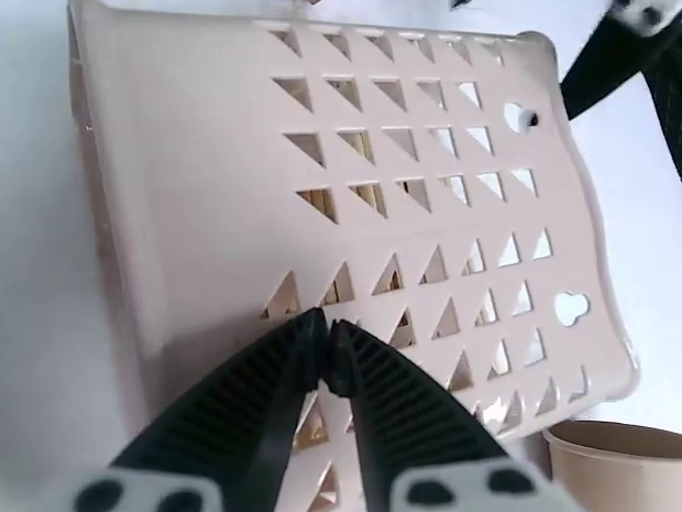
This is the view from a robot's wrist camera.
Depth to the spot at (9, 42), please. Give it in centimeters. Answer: approximately 15.7 centimeters
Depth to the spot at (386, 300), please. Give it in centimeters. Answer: approximately 16.0 centimeters
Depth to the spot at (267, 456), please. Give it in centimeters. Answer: approximately 9.2 centimeters
